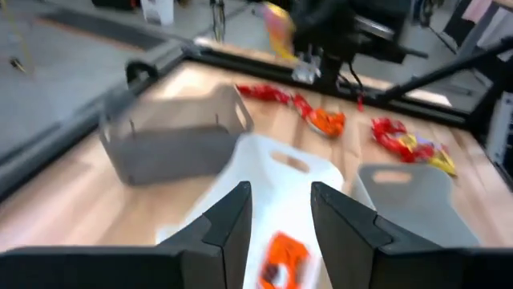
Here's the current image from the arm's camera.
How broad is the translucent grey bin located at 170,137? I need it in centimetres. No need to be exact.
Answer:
19cm
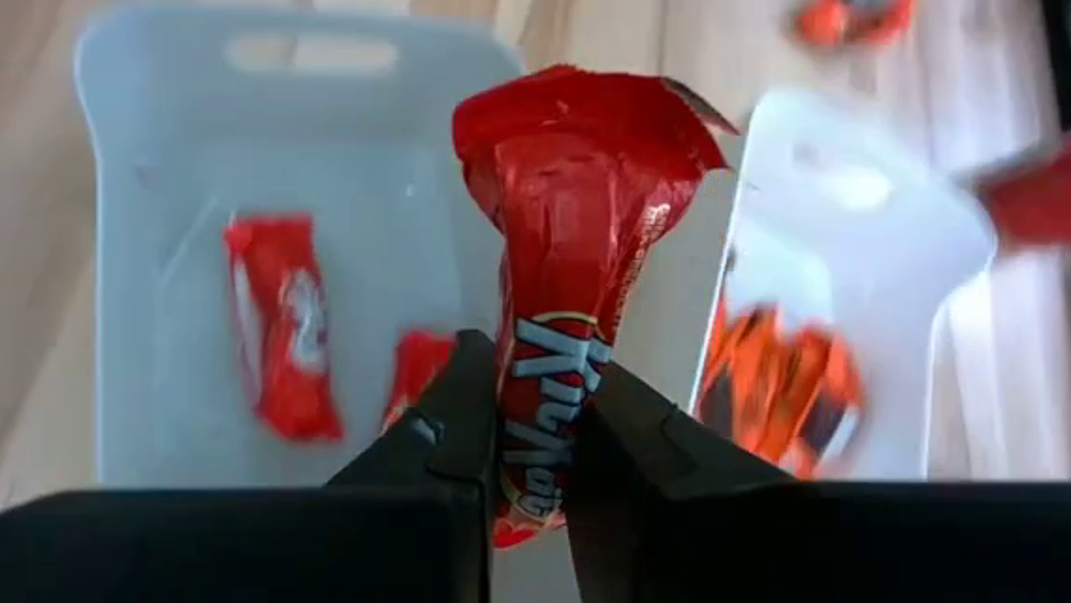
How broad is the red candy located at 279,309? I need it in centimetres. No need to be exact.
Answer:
3cm
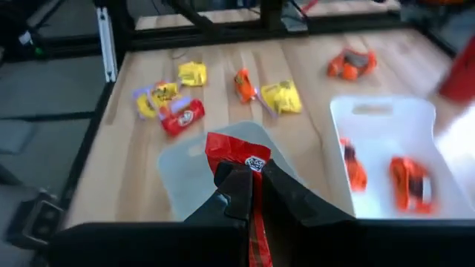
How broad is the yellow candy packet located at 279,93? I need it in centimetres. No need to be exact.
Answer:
6cm
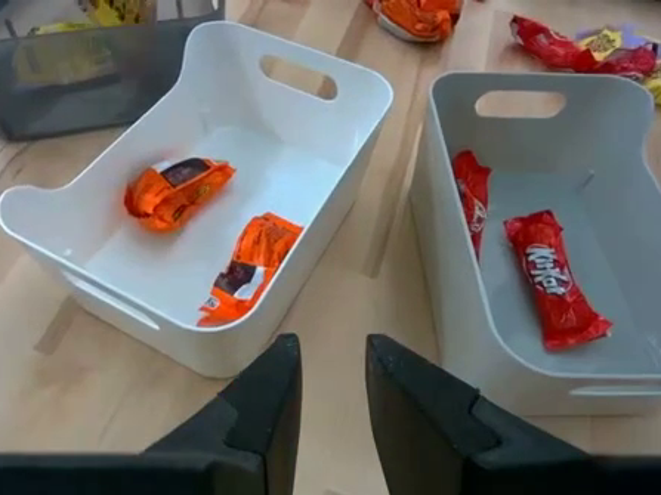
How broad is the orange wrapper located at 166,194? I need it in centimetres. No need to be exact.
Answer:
3cm
